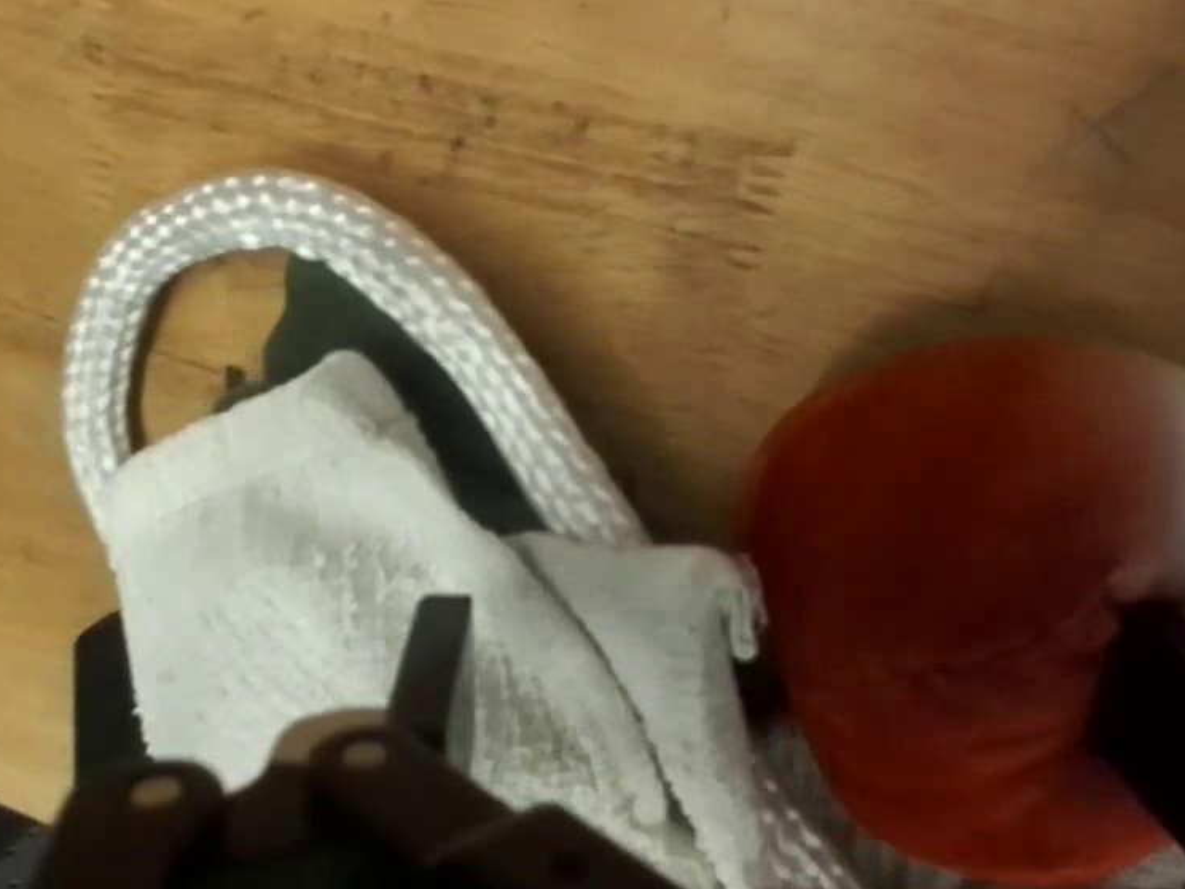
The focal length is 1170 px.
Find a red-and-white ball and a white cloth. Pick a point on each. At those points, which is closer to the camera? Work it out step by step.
Red-and-white ball: pixel (946, 534), depth ≈ 16.3 cm
White cloth: pixel (262, 550), depth ≈ 21.3 cm
Comparison: 16.3 < 21.3
Answer: red-and-white ball
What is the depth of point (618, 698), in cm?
18.7
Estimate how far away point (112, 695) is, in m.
0.28
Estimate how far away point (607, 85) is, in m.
0.20
